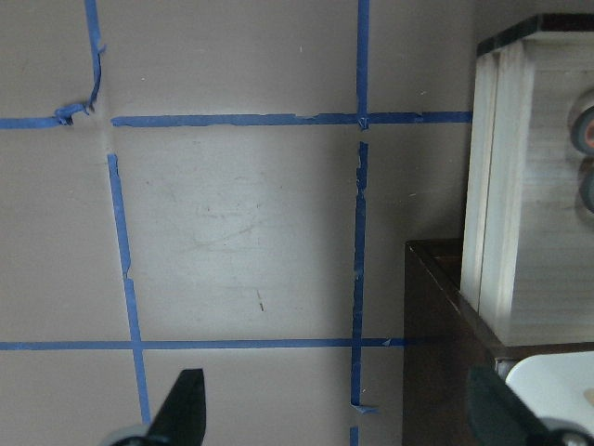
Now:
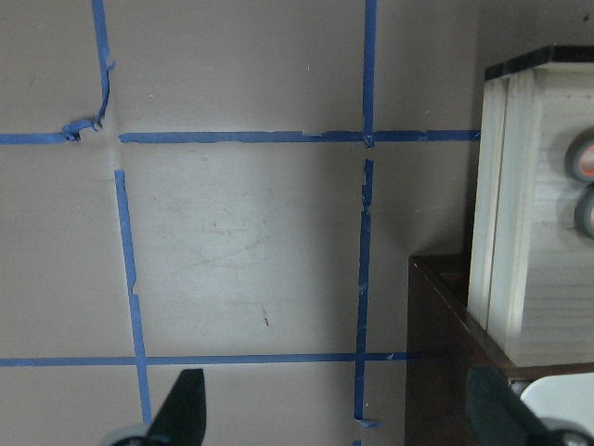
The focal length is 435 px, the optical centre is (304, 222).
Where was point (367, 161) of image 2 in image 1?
[361, 143]
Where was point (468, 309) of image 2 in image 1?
[460, 292]
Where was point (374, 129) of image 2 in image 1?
[368, 111]
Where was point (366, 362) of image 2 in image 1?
[362, 348]
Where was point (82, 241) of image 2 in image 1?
[76, 225]
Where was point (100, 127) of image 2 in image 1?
[92, 111]
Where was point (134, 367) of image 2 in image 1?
[130, 351]
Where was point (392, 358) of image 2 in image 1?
[389, 343]
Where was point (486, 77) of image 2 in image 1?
[478, 53]
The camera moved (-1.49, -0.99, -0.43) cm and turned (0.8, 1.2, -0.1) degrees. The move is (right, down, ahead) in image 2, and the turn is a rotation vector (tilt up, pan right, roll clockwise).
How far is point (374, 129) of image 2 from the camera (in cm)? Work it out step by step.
Same point in image 1: (368, 111)
Lens distortion: small
With the camera's turn undone = (368, 111) rotated by (-0.8, -1.2, 0.1) degrees = (359, 118)
Parallax in x = 359 - 374 = -15 px
Pixels from centre = 359 - 304 = 55 px
Depth = (focal length × move right - pixels from centre × move ahead) / parallax = (435 × (-1.49) - 55 × (-0.43)) / (-15) = (-648.15 - (-23.65)) / (-15) = -624.5 / (-15) = 41.6 cm
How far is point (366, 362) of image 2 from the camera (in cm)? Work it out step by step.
Same point in image 1: (362, 348)
Lens distortion: small
With the camera's turn undone = (362, 348) rotated by (-0.8, -1.2, 0.1) degrees = (353, 354)
Parallax in x = 353 - 366 = -13 px
Pixels from centre = 353 - 304 = 49 px
Depth = (focal length × move right - pixels from centre × move ahead) / parallax = (435 × (-1.49) - 49 × (-0.43)) / (-13) = (-648.15 - (-21.07)) / (-13) = -627.08 / (-13) = 48.2 cm
